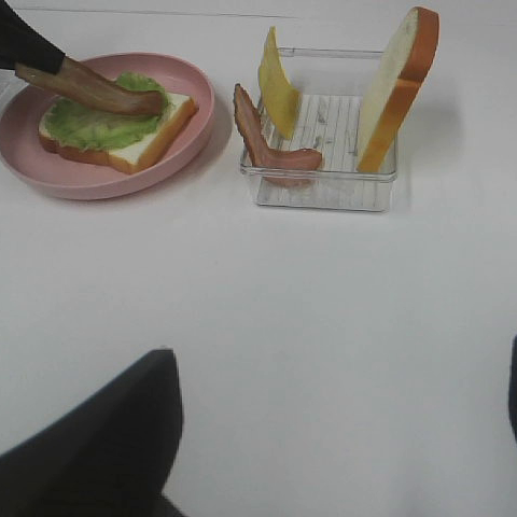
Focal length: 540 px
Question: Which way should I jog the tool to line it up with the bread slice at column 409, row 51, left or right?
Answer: right

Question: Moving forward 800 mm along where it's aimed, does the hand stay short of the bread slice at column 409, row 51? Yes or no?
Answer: No.

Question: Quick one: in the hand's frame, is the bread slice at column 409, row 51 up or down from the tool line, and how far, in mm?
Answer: 58 up

